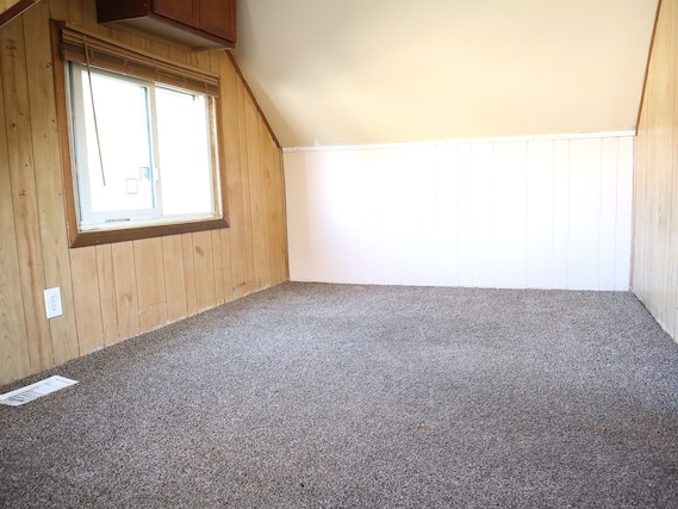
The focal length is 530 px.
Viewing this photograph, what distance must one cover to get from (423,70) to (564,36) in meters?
0.85

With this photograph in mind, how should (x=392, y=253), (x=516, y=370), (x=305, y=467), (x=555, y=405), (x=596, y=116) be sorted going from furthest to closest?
(x=392, y=253)
(x=596, y=116)
(x=516, y=370)
(x=555, y=405)
(x=305, y=467)

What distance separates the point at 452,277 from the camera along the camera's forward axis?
13.5 ft

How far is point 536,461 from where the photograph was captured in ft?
4.76

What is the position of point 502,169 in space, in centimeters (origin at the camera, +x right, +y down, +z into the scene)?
(120, -62, 389)

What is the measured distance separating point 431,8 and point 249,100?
1.52 meters

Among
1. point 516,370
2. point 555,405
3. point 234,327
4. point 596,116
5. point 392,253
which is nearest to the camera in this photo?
point 555,405

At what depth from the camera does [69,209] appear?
8.07 ft

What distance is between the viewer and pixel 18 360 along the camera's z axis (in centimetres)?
223

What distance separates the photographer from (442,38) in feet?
10.4

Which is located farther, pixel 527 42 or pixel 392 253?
pixel 392 253

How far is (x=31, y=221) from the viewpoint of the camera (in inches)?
89.7

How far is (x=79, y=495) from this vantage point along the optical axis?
1.36 m

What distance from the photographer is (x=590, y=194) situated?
3.74m

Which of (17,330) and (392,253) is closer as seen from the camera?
(17,330)

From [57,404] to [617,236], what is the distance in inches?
140

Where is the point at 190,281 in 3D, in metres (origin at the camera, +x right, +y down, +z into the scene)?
(-0.93, 0.17, 3.28)

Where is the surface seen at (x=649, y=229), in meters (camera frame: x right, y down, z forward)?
(1.81, -0.15, 3.08)

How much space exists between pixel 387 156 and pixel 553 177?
1229 millimetres

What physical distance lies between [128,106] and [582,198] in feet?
9.98

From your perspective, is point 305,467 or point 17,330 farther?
point 17,330

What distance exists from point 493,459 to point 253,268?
2789 millimetres

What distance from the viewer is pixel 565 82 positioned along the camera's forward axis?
3.35 meters
